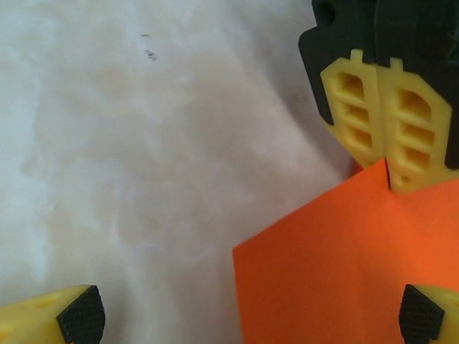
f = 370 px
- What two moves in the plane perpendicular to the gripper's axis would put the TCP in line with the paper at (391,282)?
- right 2.0 inches and down 0.9 inches
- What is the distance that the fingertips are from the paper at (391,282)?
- 2.5 inches
